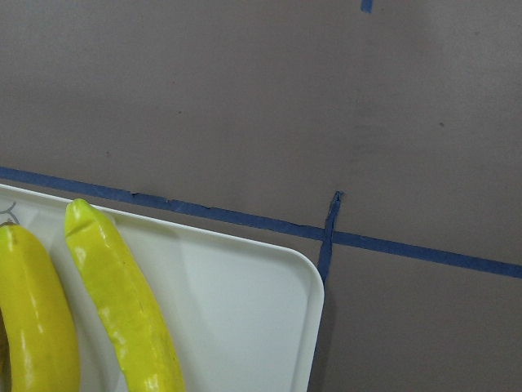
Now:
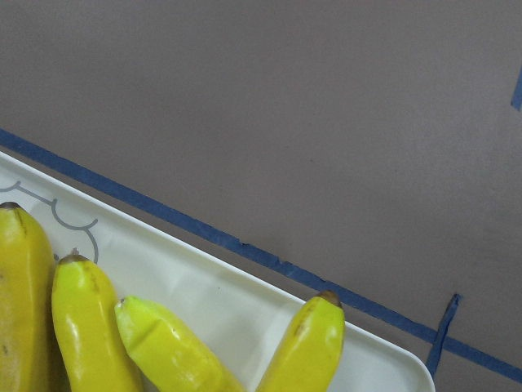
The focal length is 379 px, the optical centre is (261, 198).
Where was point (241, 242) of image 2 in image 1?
[131, 193]
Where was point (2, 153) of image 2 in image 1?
out of view
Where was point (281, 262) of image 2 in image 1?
[168, 201]
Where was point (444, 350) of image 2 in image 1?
[335, 244]
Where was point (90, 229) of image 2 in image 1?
[12, 211]
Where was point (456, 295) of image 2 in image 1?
[337, 192]
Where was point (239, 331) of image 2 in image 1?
[141, 265]
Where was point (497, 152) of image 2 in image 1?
[355, 56]
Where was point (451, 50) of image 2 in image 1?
out of view
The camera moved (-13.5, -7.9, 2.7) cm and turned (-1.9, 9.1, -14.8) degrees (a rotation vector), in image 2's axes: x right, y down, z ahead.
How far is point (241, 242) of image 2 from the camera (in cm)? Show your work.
Same point in image 1: (131, 193)
Lens distortion: small
With the camera's turn undone = (131, 193) rotated by (1.9, -9.1, 14.8) degrees = (67, 136)
Disparity in x = 67 - 241 = -174 px
Pixels from centre = 67 - 261 = -194 px
Depth = (focal length * move right - pixels from centre * move ahead) / disparity = (379 * (-13.5) - (-194) * 2.7) / (-174) = (-5116.5 - (-523.8)) / (-174) = -4592.7 / (-174) = 26.4 cm
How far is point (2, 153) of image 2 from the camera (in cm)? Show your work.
Same point in image 1: out of view, so can't triangulate
Depth: about 24.1 cm
